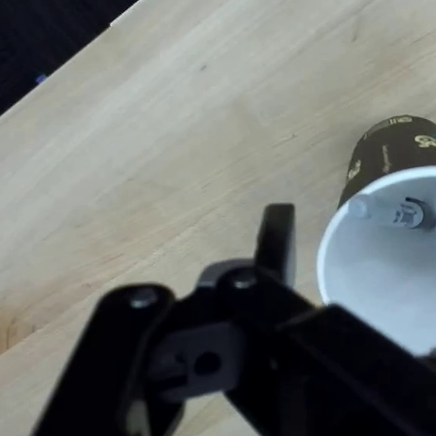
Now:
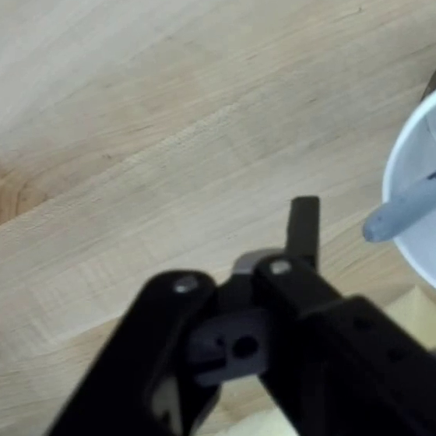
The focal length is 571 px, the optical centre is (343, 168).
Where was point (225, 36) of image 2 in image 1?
[179, 171]
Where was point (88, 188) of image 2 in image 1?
[72, 315]
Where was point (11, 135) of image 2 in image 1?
out of view
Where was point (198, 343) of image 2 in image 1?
on the gripper
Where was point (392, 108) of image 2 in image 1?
[333, 210]
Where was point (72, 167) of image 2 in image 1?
[55, 299]
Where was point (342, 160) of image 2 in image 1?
[297, 258]
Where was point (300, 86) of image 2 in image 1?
[251, 202]
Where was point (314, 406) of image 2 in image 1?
on the gripper
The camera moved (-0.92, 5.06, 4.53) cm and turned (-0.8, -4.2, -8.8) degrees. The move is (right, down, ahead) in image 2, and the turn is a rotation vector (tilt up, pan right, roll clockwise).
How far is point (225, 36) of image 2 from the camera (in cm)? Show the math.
Match in image 1: (179, 171)
Lens distortion: small
Corrected for the turn = (179, 171) rotated by (0.8, 4.2, 8.8) degrees = (225, 142)
Parallax in y = 142 − 36 = 106 px
Pixels from centre = 142 − 168 = -26 px
Depth = (focal length × move down − pixels from centre × move ahead) ÷ parallax = (571 × 5.06 − (-26) × 4.53) ÷ 106 = (2889.26 − (-117.78)) ÷ 106 = 3007.04 ÷ 106 = 28.4 cm
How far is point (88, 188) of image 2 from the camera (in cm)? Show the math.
Match in image 1: (72, 315)
Lens distortion: small
Corrected for the turn = (72, 315) rotated by (0.8, 4.2, 8.8) degrees = (104, 263)
Parallax in y = 263 − 188 = 75 px
Pixels from centre = 263 − 168 = 95 px
Depth = (focal length × move down − pixels from centre × move ahead) ÷ parallax = (571 × 5.06 − 95 × 4.53) ÷ 75 = (2889.26 − 430.35) ÷ 75 = 2458.91 ÷ 75 = 32.8 cm
